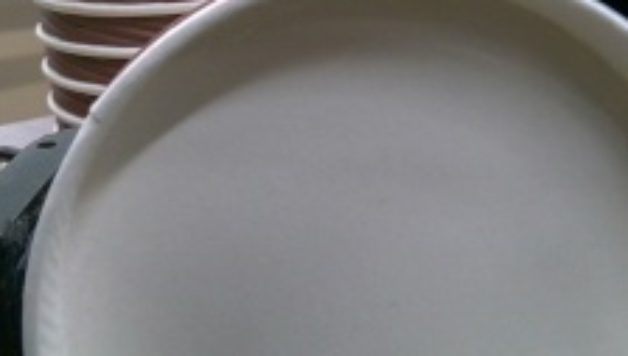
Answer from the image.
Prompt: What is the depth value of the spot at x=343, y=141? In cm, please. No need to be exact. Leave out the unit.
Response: 8

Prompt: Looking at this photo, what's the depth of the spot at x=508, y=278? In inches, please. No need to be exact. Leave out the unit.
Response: 3

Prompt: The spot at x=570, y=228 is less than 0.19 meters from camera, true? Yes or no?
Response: yes

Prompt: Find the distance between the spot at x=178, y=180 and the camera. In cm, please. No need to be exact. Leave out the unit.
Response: 8

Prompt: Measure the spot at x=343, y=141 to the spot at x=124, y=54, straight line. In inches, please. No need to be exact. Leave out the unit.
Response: 5

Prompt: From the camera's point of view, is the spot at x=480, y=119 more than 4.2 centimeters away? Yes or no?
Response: yes

